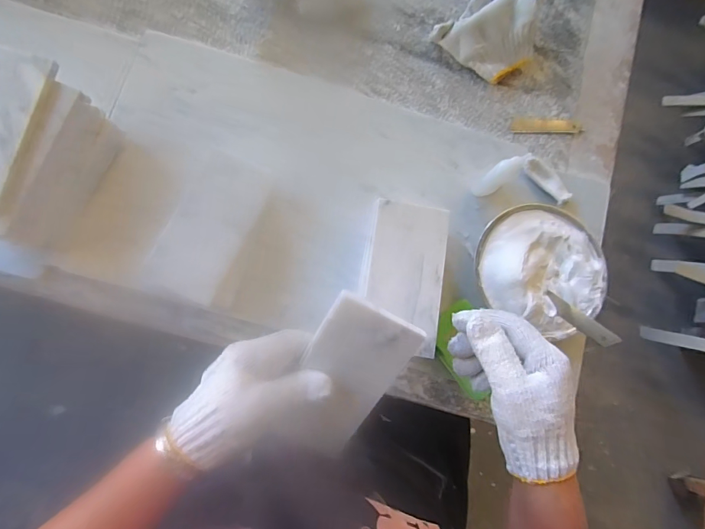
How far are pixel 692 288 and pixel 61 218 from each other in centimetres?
178.8

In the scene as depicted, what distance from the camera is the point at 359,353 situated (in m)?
0.316

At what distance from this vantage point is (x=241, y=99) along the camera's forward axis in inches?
19.04

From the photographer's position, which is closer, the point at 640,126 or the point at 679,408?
the point at 679,408

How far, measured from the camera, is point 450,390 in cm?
43.4

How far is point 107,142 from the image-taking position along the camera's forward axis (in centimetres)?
43.4

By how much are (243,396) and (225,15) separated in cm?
47.1

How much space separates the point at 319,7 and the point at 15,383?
4.384 ft

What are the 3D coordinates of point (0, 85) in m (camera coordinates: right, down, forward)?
(-0.318, -0.161, 0.362)

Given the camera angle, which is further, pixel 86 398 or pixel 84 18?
pixel 86 398

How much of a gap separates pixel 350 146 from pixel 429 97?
0.427ft

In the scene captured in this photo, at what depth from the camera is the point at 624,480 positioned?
51.80 inches

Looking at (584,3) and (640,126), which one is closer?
(584,3)

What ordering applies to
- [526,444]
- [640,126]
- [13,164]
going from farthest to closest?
[640,126], [13,164], [526,444]

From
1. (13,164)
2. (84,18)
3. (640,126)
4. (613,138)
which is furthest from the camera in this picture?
(640,126)

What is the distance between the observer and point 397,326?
0.320m

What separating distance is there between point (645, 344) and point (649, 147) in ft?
2.589

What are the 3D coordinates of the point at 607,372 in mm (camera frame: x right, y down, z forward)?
(873, 371, 1380)

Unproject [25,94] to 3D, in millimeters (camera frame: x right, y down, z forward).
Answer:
(-298, -154, 366)

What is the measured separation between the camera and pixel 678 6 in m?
1.499

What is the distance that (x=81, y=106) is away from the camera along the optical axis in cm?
38.9

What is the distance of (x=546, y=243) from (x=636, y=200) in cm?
159.4

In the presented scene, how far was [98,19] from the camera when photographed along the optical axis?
487mm
